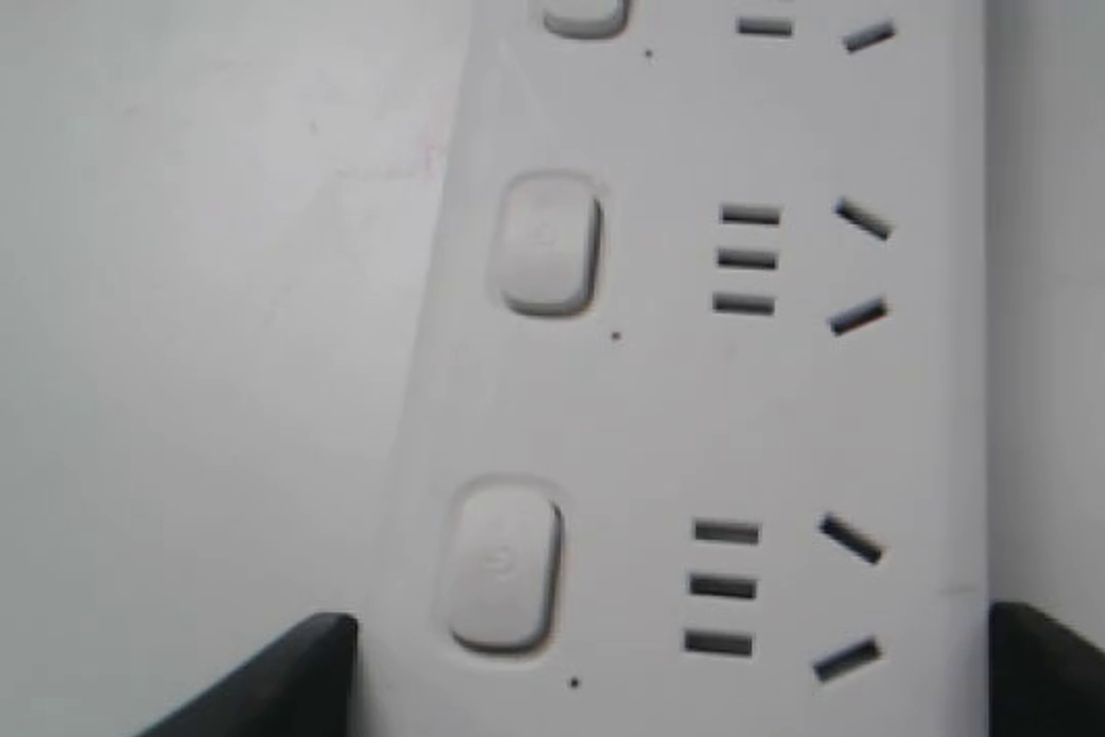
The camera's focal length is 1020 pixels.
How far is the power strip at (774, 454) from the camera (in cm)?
11.0
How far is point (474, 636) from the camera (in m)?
0.10
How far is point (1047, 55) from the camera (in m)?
0.17
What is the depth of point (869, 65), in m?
0.12
